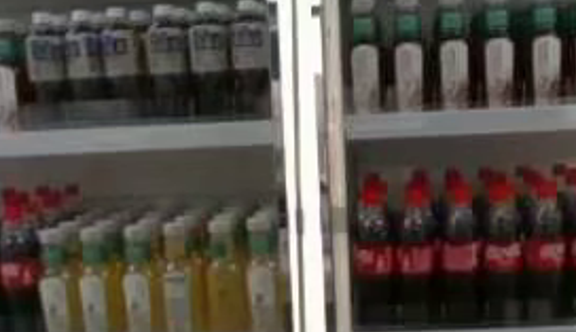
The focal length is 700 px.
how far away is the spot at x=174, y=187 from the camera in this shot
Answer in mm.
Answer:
1567 mm
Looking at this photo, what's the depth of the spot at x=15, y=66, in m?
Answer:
1.294 m
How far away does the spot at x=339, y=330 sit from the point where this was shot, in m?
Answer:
1.112 m
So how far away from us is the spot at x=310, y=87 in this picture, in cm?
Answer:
105.6 cm
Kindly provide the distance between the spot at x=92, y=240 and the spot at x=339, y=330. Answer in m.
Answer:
0.455 m
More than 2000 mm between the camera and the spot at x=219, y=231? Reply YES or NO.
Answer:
NO
